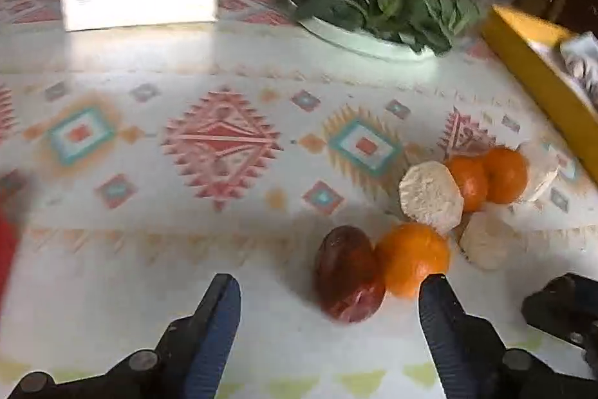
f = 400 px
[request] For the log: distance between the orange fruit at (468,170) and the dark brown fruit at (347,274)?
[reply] about 98mm
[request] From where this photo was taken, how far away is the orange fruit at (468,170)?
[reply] about 211mm
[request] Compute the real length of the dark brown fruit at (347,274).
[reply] about 41mm
